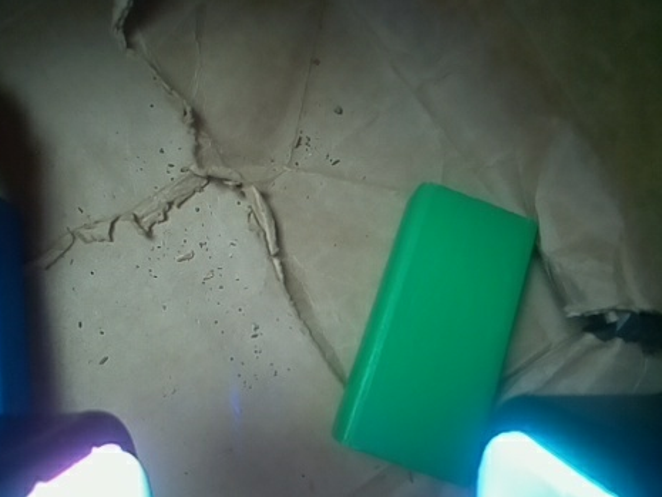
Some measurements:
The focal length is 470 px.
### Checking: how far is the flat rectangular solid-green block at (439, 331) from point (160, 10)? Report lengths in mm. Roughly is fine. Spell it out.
One hundred twenty-four millimetres.

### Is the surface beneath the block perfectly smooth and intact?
No, the surface is creased and torn.

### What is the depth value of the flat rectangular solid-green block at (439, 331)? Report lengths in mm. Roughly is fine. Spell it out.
One hundred fifteen millimetres.

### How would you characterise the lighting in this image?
Dim overall, with glaring lower corners.

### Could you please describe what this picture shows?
A rectangular object lies on a creased, torn, paper-like surface scattered with small dark specks, with brightly glowing gripper tips at the lower corners.

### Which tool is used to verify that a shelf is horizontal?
A spirit level.

